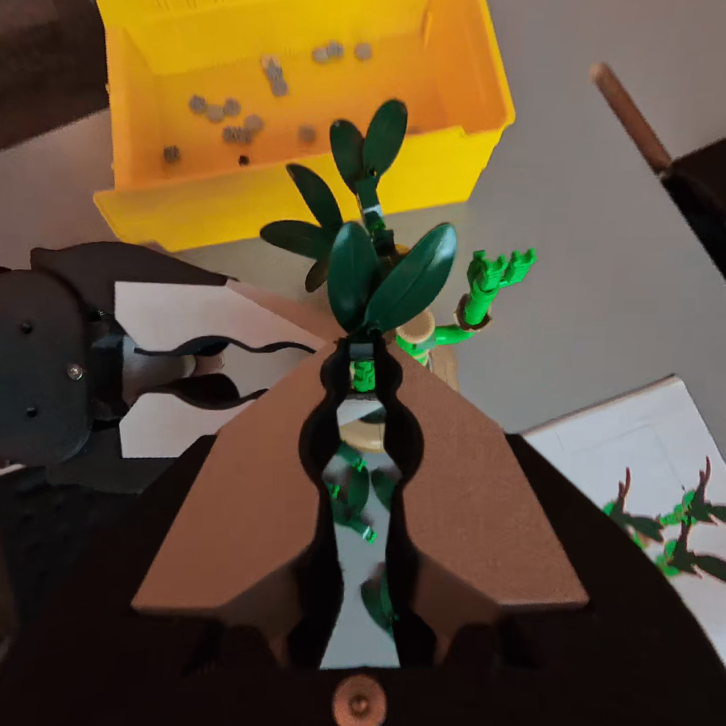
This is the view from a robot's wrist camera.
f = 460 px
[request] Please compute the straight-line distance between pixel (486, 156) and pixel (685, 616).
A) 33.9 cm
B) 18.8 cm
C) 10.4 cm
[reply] A
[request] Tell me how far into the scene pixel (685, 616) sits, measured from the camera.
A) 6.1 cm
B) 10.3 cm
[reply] A
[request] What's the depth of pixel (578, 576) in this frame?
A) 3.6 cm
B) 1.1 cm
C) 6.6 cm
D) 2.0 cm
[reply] C
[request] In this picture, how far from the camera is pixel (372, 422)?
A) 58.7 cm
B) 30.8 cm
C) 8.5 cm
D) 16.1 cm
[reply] B
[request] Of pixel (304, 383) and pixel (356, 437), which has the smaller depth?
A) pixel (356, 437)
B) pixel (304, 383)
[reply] B
